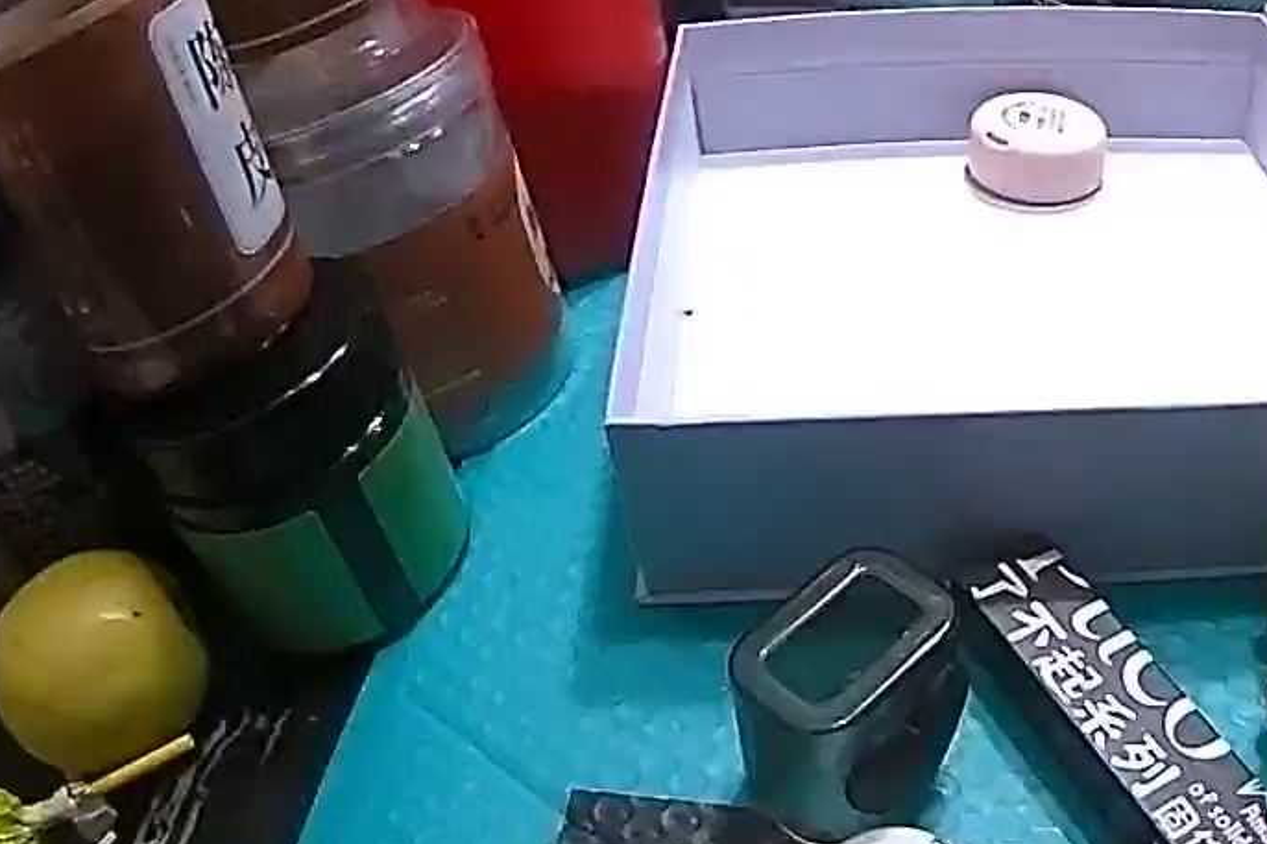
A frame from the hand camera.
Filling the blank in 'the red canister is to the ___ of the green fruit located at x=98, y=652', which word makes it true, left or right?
right
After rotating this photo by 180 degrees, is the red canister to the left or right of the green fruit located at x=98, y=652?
left
